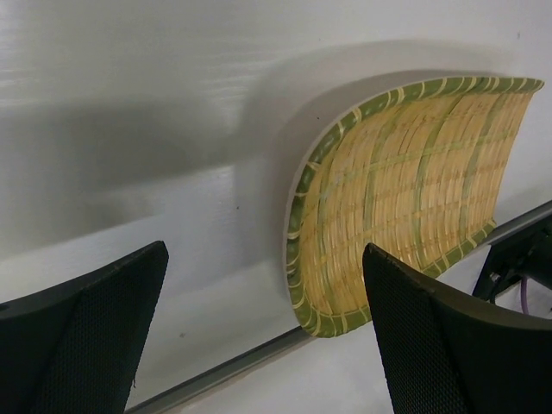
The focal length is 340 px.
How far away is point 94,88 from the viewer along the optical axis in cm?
12.8

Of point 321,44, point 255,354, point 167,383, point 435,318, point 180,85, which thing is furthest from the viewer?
point 255,354

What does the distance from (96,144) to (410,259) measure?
8.96 inches

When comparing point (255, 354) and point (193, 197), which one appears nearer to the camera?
point (193, 197)

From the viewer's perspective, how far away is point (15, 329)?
64 mm

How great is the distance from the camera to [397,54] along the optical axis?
0.636ft

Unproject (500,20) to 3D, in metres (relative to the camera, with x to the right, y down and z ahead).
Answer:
(0.151, -0.127, 0.225)

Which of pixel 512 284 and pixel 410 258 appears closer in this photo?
pixel 410 258

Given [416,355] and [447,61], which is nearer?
[416,355]

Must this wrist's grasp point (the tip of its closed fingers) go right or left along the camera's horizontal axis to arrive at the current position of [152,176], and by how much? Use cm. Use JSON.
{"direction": "left", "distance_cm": 5.1}

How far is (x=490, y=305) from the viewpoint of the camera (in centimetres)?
8.3

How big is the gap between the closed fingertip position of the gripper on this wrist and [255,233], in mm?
53

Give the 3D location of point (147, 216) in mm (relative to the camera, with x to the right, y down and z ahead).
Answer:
(-62, 3, 163)

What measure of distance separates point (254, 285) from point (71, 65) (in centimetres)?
15.4

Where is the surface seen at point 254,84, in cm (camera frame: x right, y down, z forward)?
(-1.0, -6.0, 16.0)

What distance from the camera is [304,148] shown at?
191mm

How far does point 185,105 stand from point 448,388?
137 millimetres

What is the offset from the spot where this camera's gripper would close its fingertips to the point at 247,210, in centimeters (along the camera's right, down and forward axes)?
(-1.0, -1.6, 4.2)

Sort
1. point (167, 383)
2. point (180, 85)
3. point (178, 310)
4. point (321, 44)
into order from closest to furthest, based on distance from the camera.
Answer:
1. point (180, 85)
2. point (321, 44)
3. point (178, 310)
4. point (167, 383)

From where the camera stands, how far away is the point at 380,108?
15.9cm

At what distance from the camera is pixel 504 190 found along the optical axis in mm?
339

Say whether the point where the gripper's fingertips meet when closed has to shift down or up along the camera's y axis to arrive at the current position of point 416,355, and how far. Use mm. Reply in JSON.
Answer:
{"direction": "down", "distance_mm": 23}

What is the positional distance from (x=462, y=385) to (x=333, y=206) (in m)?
0.146

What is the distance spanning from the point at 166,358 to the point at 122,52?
6.89 inches

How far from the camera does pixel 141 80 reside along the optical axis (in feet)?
0.443

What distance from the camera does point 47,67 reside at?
11.9cm

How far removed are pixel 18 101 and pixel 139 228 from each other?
7.0 centimetres
